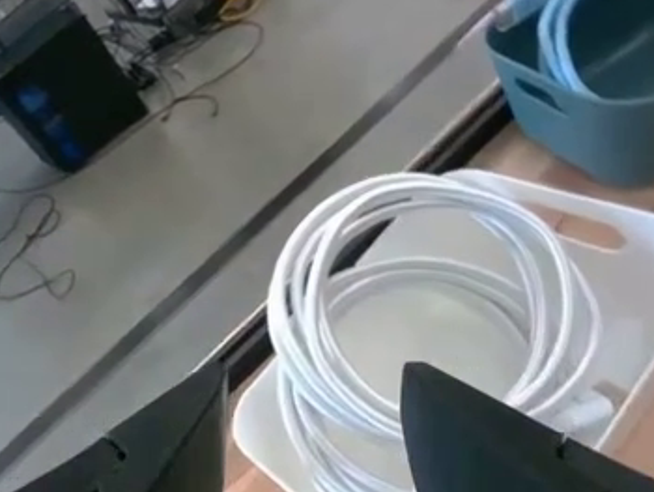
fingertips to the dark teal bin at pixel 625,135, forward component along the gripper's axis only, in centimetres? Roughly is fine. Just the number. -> 25
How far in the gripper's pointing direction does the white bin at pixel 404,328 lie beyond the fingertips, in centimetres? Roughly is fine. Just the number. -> 19
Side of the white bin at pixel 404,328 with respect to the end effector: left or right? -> right
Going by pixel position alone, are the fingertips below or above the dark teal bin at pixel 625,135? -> below
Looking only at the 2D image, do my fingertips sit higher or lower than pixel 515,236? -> lower
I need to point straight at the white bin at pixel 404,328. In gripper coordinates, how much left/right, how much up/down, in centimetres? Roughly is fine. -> right by 7 / down by 7
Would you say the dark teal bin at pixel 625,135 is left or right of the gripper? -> right
